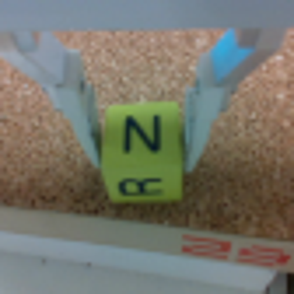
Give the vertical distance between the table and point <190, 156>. about 0.017 metres
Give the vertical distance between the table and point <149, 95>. about 0.000 metres
